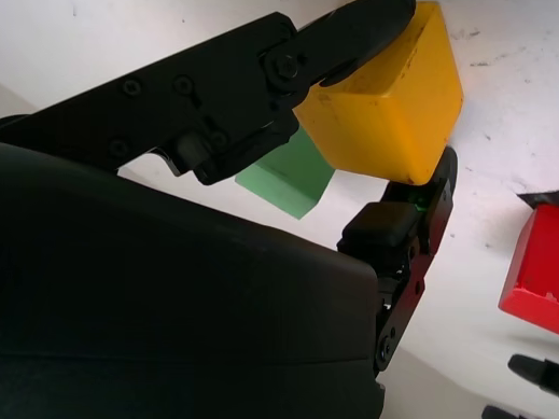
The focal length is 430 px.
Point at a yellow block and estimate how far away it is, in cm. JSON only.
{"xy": [382, 123], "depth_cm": 12.8}
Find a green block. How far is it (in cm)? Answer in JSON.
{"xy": [292, 176], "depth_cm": 23.5}
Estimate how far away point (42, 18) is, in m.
0.32
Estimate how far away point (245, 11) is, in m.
0.20
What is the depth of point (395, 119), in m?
0.12
